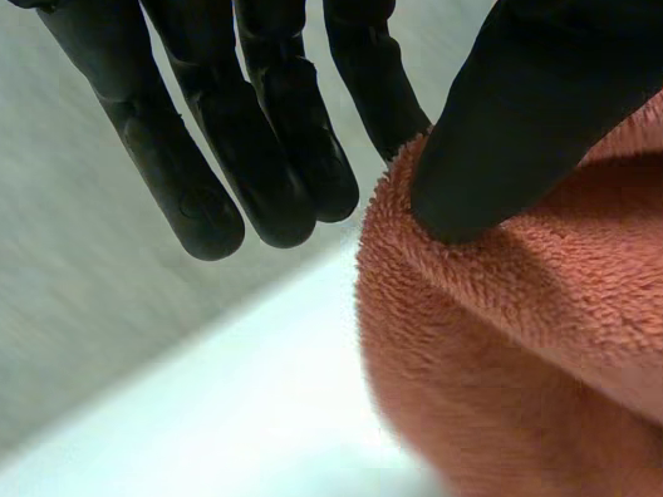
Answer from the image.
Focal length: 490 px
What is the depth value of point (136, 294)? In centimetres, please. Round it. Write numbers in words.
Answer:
sixty-six centimetres
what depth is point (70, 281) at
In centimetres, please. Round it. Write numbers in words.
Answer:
sixty-two centimetres
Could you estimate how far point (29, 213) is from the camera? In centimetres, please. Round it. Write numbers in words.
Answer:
sixty centimetres
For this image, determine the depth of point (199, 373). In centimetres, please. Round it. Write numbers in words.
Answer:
fifty-seven centimetres
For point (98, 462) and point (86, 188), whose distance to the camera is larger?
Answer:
point (86, 188)
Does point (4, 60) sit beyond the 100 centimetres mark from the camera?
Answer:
nope
